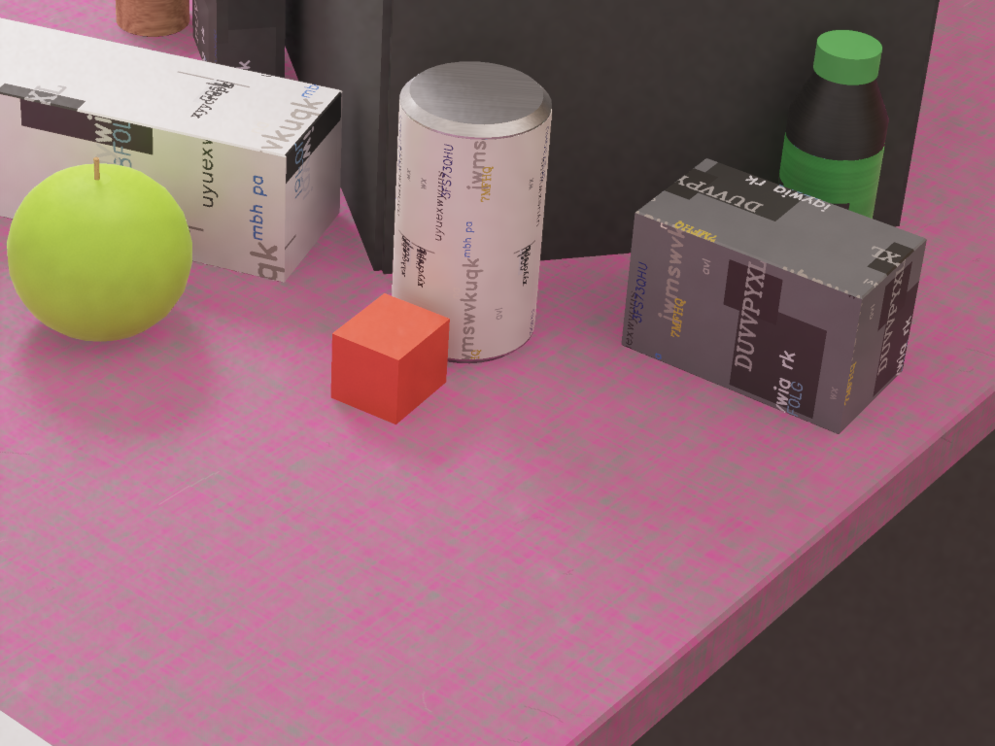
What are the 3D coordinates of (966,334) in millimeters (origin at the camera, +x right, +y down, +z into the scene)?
(220, -18, 1124)

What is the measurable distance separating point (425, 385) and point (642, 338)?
0.11 meters

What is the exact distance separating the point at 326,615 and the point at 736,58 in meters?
0.35

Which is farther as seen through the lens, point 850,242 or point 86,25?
point 86,25

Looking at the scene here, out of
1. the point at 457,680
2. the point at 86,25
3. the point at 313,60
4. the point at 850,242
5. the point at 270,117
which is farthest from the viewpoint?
the point at 86,25

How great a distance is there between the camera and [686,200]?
1.07 meters

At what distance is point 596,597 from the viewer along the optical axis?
949 mm

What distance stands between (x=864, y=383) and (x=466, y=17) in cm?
24.0

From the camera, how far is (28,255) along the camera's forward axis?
1038mm

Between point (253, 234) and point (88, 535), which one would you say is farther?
point (253, 234)

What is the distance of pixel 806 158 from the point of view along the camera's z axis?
3.661ft

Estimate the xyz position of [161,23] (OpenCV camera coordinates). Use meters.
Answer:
(-0.185, -0.193, 1.324)

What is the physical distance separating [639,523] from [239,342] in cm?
21.3

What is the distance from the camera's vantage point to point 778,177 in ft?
3.82

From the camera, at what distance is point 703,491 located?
3.317 ft

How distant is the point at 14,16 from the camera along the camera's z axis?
1339 mm

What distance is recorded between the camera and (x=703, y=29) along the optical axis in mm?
1106

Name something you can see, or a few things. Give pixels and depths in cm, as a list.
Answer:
- can (472,203): 102.8 cm
